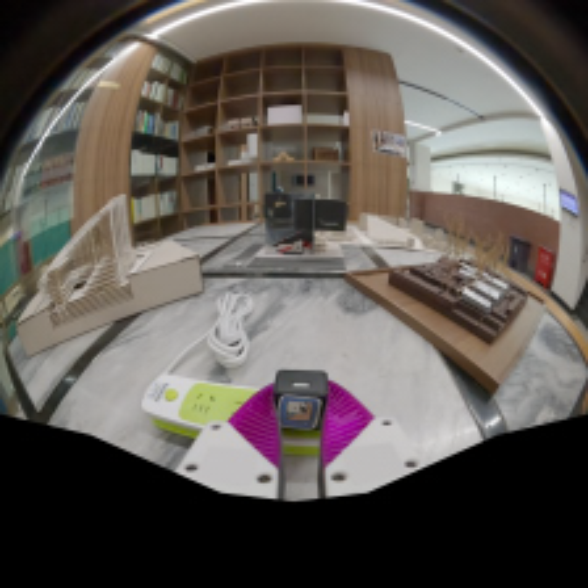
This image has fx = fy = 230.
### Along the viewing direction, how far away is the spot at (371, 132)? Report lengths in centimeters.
Maybe 215.8 cm.

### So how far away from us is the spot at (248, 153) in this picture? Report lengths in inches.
Around 93.2 in.

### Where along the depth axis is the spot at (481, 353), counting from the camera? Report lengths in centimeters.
26.1 cm.

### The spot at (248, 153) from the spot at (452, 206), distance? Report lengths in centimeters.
Best guess: 565.7 cm.

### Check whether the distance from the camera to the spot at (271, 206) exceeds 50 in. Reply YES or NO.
NO

